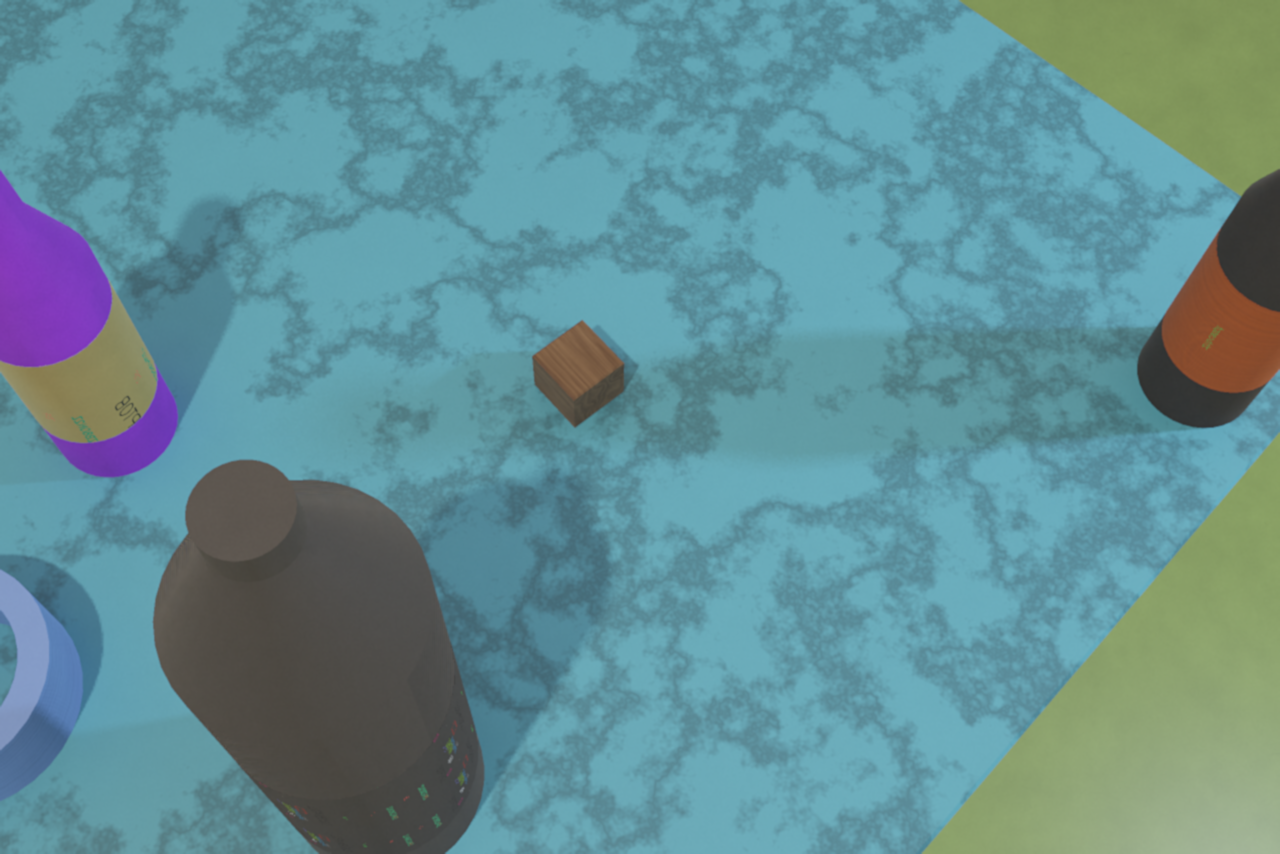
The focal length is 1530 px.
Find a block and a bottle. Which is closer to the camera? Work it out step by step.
Block: at (578, 373), depth ≈ 75.0 cm
Bottle: at (321, 660), depth ≈ 45.0 cm
Compare the depths: 45.0 < 75.0
Closer: bottle
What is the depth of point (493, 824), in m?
0.686
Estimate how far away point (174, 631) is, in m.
0.462
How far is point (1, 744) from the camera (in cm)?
64.8
